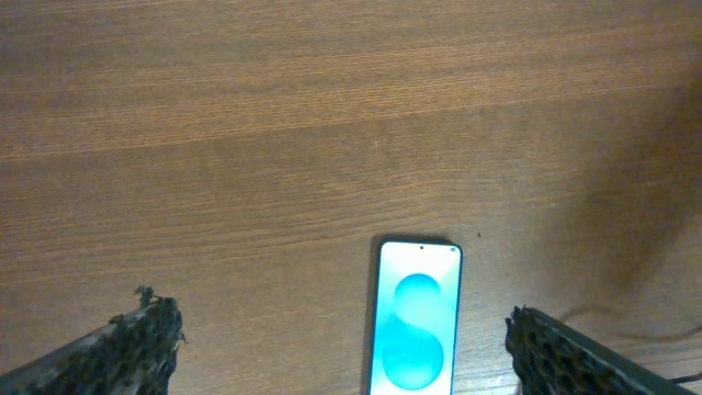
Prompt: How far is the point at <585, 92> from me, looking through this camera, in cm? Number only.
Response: 35.2

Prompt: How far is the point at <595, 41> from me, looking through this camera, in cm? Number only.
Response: 35.5

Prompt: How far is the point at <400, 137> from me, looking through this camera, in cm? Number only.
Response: 32.9

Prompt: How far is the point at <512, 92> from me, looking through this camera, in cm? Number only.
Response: 34.3

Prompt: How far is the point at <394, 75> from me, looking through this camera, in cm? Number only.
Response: 32.9

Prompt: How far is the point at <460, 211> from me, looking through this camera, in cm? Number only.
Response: 33.3

